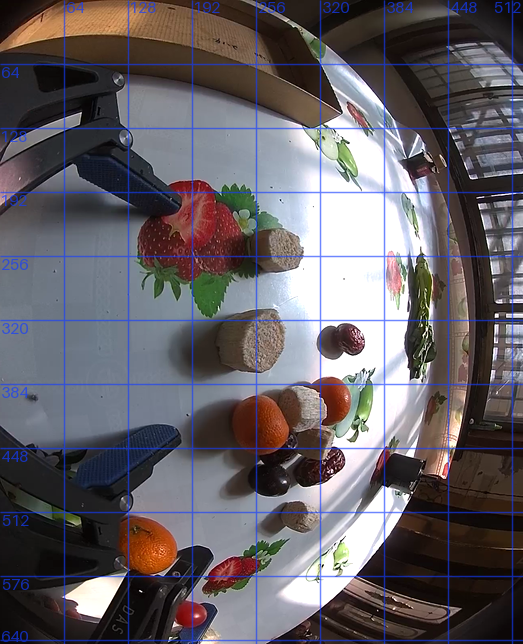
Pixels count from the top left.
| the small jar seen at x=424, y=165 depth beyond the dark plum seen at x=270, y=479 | 24.3 cm. |
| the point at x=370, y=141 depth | 26.9 cm. |
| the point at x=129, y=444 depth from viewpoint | 8.3 cm. |
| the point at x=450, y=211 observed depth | 41.5 cm. |
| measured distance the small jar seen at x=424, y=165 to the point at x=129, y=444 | 65.8 cm. |
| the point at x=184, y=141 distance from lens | 11.1 cm. |
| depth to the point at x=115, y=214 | 9.3 cm. |
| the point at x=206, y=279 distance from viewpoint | 12.2 cm. |
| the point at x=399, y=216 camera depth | 30.2 cm. |
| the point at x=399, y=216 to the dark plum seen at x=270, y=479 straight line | 37.4 cm. |
